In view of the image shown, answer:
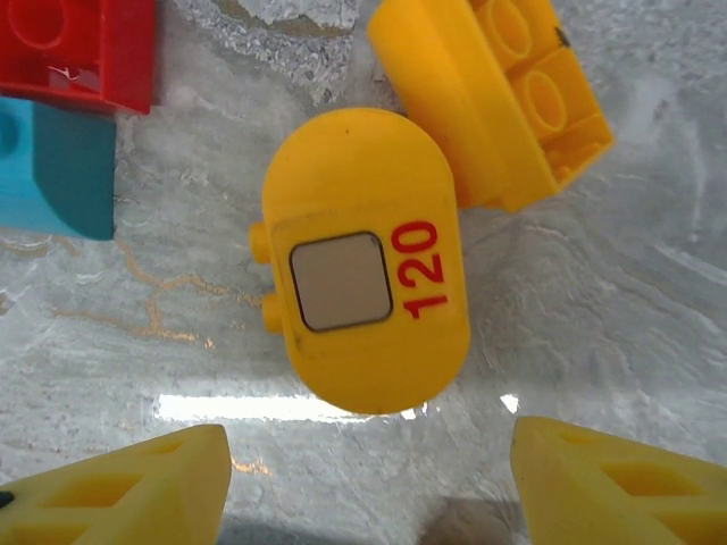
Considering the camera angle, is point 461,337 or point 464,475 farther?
point 464,475

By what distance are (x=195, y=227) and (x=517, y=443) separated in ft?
0.314

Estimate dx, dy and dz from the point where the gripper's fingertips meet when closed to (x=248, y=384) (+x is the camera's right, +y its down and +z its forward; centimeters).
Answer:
(-3.5, -0.3, 3.4)

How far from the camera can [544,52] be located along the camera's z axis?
0.306ft

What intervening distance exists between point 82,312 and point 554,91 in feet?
0.439

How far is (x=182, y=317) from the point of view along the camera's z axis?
125mm

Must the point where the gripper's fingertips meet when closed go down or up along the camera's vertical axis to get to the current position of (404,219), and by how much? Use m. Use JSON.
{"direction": "up", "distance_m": 0.046}

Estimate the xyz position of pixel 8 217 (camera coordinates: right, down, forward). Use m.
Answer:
(-0.085, -0.013, 0.104)

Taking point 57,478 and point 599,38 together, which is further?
point 599,38

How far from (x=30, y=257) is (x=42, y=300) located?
13mm

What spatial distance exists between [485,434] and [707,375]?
6.3 cm

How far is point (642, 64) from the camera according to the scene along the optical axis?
10.9 cm

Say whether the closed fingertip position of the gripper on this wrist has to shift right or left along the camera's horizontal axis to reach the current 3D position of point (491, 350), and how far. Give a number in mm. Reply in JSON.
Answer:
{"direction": "right", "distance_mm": 34}

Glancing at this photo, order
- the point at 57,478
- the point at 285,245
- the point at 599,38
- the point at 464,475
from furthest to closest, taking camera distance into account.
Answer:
the point at 464,475 > the point at 599,38 > the point at 285,245 > the point at 57,478

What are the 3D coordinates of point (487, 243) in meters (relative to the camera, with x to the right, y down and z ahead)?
(0.033, -0.008, 0.118)

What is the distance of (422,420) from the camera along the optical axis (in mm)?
128

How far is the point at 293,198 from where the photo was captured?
8.7cm

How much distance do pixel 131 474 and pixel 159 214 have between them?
0.072 m

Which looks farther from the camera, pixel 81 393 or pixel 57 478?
pixel 81 393

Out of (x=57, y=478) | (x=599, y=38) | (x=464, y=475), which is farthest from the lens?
(x=464, y=475)

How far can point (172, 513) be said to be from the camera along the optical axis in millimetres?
69

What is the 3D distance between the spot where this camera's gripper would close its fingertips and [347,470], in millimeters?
45

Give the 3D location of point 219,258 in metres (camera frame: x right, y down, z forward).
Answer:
(-0.040, -0.004, 0.122)

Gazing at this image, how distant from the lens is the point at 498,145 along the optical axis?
0.083 metres

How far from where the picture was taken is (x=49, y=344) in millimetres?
128

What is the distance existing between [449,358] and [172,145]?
89mm

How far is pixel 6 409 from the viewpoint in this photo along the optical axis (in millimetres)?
132
